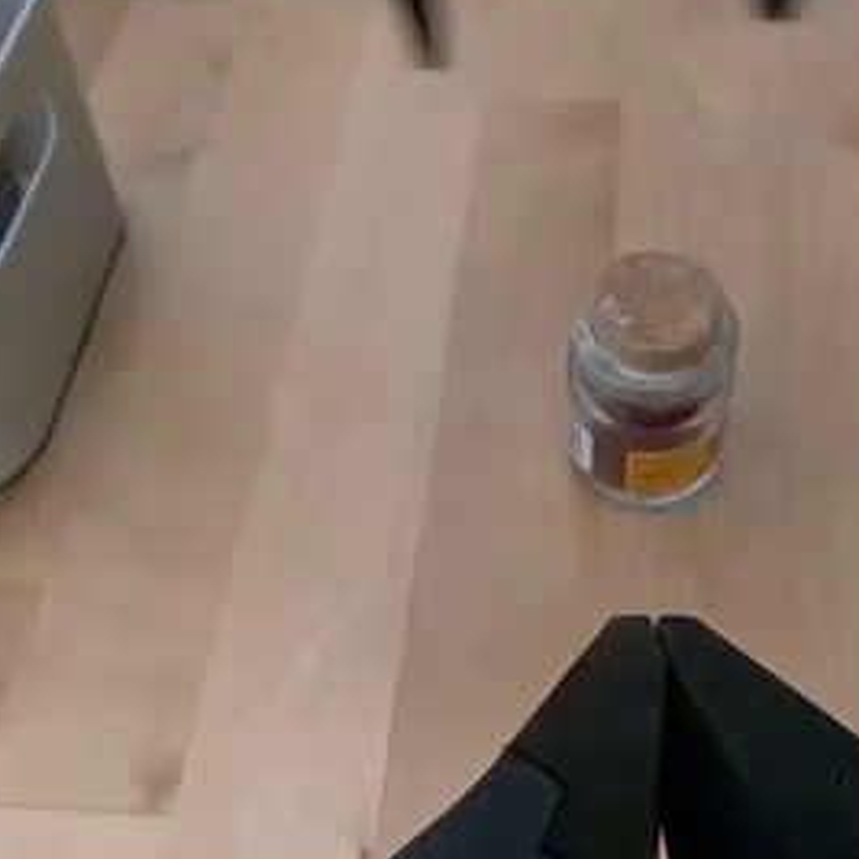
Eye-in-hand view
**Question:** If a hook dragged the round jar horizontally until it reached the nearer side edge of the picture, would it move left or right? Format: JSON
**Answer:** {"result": "right"}

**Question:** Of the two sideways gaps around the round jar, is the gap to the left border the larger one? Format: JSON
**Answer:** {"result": "yes"}

